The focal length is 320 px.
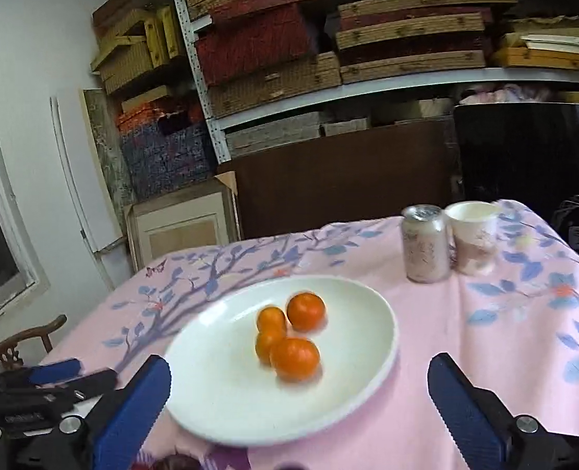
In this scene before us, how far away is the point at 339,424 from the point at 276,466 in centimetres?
6.5

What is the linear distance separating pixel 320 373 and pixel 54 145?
1536 mm

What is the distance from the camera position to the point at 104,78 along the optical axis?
1.351m

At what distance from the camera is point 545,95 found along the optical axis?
0.876 meters

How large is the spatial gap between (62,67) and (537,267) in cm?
193.1

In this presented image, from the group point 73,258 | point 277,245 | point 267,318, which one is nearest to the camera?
point 267,318

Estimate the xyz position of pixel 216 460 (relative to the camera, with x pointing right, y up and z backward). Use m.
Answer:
(-0.065, -0.191, -0.221)

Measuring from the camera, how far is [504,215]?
48.7 centimetres

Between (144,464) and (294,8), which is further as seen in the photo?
(294,8)

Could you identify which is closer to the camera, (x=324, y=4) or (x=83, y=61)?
(x=324, y=4)

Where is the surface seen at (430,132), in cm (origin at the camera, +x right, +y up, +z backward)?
(48.3, 36.7, -100.8)

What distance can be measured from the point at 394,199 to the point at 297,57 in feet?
2.013

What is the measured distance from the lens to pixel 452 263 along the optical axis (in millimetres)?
410

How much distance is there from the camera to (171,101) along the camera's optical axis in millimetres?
1552

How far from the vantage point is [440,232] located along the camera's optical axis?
36.8cm

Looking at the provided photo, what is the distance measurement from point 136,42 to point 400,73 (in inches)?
48.00

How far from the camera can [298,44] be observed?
96.3cm

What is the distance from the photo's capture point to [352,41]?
97.3 centimetres

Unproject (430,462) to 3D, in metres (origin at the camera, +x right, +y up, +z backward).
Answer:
(0.102, -0.162, -0.172)

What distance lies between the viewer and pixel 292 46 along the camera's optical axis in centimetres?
96.9

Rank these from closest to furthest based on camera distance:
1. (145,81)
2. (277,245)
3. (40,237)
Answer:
(277,245), (40,237), (145,81)

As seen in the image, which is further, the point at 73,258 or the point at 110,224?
the point at 110,224

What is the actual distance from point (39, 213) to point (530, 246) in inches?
64.12
